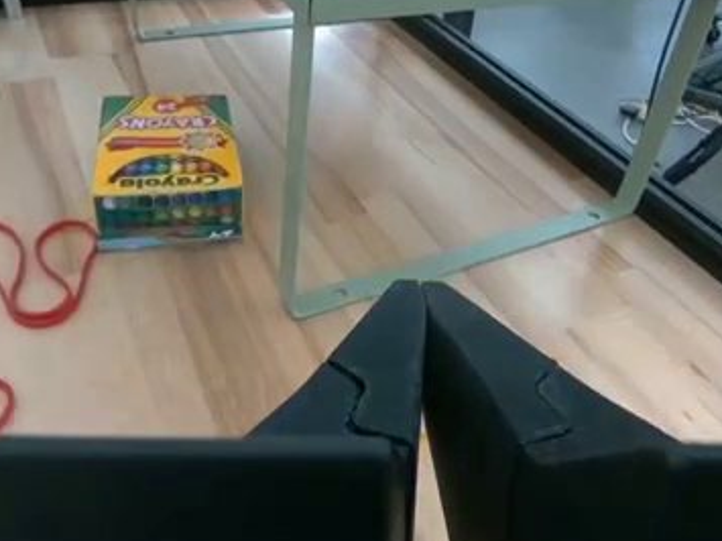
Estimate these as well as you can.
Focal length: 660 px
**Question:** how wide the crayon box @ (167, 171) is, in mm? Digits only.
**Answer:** 72

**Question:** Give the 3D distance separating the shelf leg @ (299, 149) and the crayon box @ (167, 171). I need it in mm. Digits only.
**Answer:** 113

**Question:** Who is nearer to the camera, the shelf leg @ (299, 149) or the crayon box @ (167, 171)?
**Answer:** shelf leg

